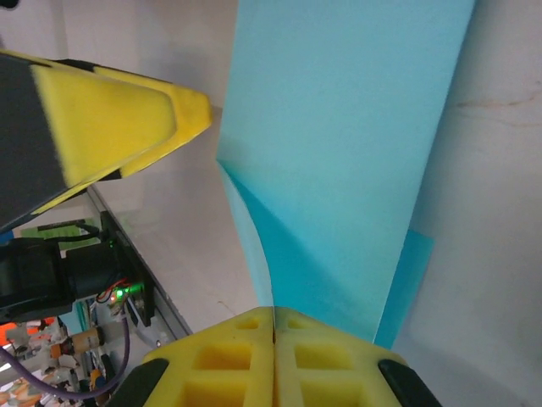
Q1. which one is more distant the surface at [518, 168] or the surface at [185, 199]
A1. surface at [185, 199]

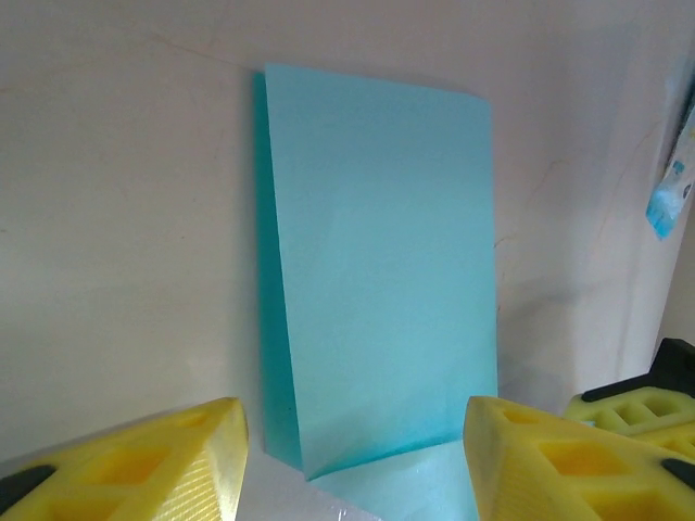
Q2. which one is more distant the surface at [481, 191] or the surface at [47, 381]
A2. surface at [481, 191]

